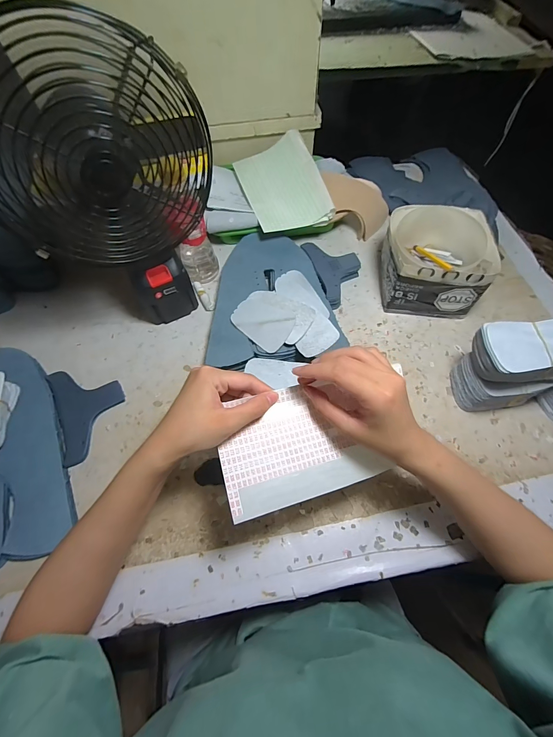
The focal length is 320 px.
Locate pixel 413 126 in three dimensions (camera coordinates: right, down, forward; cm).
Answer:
(60.3, -106.1, 136.9)

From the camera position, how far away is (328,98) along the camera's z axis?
82.38 inches

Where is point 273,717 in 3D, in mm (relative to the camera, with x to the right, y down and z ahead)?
(-2, 235, 218)

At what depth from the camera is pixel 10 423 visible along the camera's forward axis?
0.41 m

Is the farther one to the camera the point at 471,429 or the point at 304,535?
the point at 471,429

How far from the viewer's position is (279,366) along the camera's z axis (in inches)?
16.08

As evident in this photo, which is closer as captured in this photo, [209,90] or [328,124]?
[209,90]

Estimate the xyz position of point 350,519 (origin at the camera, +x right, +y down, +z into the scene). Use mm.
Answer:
(88, 178, 377)

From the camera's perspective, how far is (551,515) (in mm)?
371

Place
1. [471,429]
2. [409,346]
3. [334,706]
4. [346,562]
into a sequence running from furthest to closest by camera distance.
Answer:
[409,346], [471,429], [346,562], [334,706]

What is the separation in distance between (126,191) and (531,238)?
1.30 m

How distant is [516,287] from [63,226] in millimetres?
638

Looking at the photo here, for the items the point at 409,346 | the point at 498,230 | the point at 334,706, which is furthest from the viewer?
the point at 498,230

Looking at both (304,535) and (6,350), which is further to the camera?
(6,350)

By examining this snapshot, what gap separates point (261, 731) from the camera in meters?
0.21

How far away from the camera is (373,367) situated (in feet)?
0.91

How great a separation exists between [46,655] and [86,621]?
0.05m

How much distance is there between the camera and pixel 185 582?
35.3 cm

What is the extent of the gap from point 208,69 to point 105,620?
2.441 feet

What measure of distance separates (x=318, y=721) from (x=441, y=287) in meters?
0.46

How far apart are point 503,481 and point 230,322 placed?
16.14 inches

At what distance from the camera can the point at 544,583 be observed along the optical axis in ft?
0.95

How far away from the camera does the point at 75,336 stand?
1.643 feet
